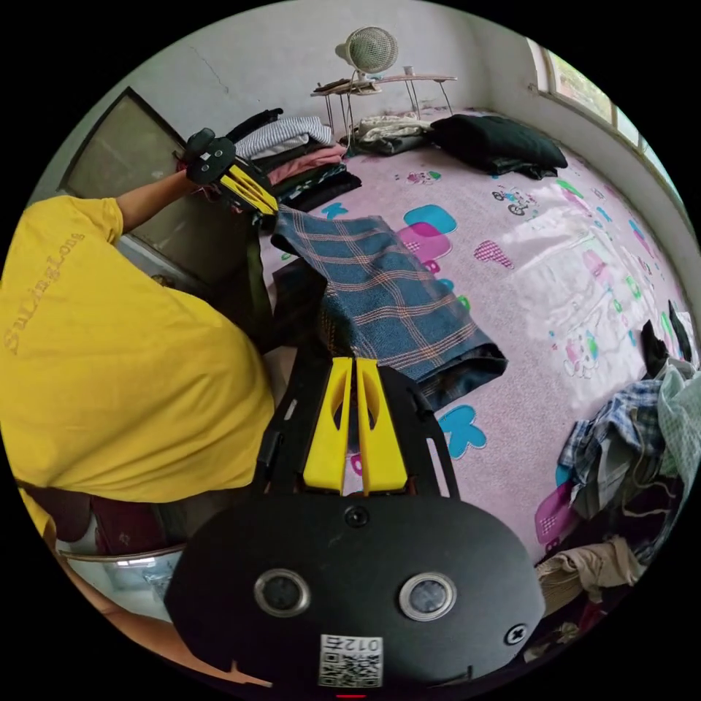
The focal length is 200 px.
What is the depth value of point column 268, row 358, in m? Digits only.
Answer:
0.447
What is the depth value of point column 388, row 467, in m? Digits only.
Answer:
0.062
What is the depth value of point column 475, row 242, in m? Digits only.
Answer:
0.396
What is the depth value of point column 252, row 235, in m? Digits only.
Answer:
0.633
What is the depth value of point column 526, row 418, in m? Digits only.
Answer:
0.280
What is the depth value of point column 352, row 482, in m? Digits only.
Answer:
0.311
